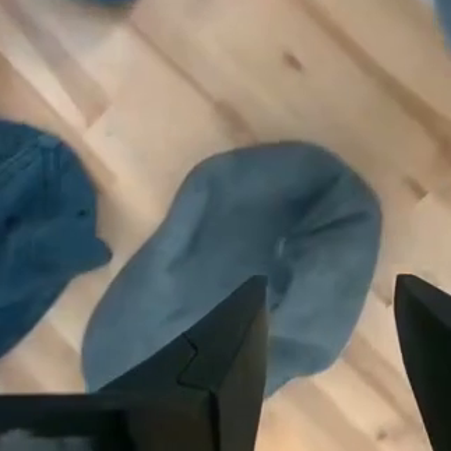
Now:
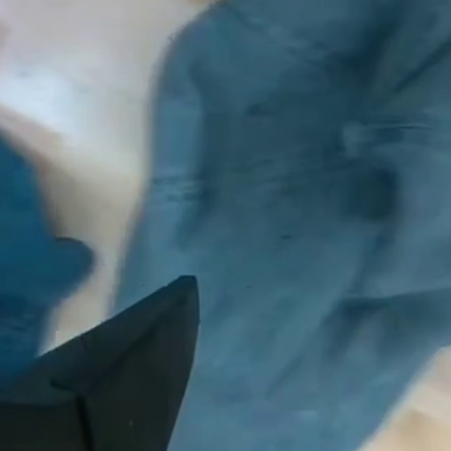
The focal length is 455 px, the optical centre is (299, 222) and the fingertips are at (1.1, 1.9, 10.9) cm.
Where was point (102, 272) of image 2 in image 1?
[110, 267]
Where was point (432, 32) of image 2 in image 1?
[334, 211]
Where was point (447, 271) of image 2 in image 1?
[302, 333]
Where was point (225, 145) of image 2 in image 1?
[213, 224]
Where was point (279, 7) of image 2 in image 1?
[265, 167]
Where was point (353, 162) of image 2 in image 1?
[276, 260]
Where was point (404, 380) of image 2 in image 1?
[270, 391]
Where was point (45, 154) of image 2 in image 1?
[102, 183]
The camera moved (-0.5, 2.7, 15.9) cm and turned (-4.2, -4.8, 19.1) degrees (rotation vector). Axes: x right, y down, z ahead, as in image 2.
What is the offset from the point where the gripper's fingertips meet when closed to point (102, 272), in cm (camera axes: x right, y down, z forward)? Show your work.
Match in image 1: (110, 267)
Lens distortion: small
Without the rotation = (110, 267) rotated by (4.2, 4.8, -19.1) degrees = (173, 284)
Shift in x = 173 - 102 = 71 px
Pixels from centre = 173 - 299 = -126 px
Depth = (focal length * move right - pixels from centre * move ahead) / shift = (455 * (-0.5) - (-126) * 15.9) / 71 = (-227.5 - (-2003.4)) / 71 = 1775.9 / 71 = 25.0 cm
Right of the camera = (x - centre x) * depth / focal length = (102 - 299) * 25.0 / 455 = -10.8 cm
Down from the camera = (y - centre y) * depth / focal length = (272 - 222) * 25.0 / 455 = 2.7 cm
From the fingertips = (right, down, depth) - fingertips = (-10.8, 2.7, 25.0) - (1.1, 1.9, 10.9) = (-11.9, 0.8, 14.1) cm
Between the fingers? no
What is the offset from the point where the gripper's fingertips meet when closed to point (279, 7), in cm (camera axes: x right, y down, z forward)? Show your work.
Match in image 1: (265, 167)
Lens distortion: small
Without the rotation = (265, 167) rotated by (4.2, 4.8, -19.1) degrees = (281, 142)
Shift in y = 142 - 7 = 135 px
Pixels from centre = 142 - 222 = -80 px
Depth = (focal length * move down - pixels from centre * move ahead) / shift = (455 * 2.7 - (-80) * 15.9) / 135 = (1228.5 - (-1272)) / 135 = 2500.5 / 135 = 18.5 cm
Right of the camera = (x - centre x) * depth / focal length = (279 - 299) * 18.5 / 455 = -0.8 cm
Down from the camera = (y - centre y) * depth / focal length = (7 - 222) * 18.5 / 455 = -8.7 cm
From the fingertips = (right, down, depth) - fingertips = (-0.8, -8.7, 18.5) - (1.1, 1.9, 10.9) = (-1.9, -10.6, 7.6) cm
Between the fingers? no
